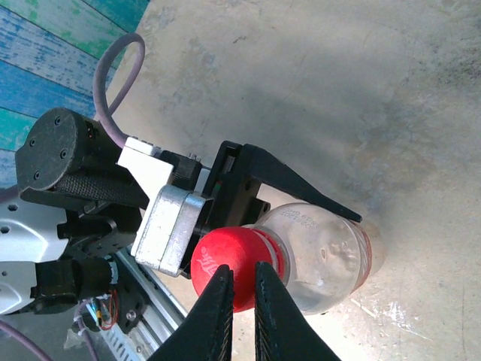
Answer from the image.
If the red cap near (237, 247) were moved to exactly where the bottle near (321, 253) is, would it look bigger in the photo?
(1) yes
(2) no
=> (2)
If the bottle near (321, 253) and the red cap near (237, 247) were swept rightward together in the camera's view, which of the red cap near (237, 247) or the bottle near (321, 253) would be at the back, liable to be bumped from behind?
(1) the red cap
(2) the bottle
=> (1)
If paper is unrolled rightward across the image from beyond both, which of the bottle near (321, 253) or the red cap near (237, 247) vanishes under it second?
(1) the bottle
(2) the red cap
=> (1)
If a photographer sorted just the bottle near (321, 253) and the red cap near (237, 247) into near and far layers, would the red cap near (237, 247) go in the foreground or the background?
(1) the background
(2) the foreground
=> (2)
